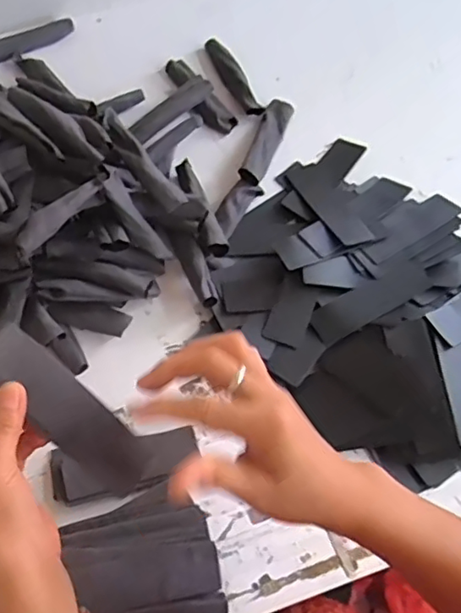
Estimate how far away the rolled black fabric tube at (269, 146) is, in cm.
79.5
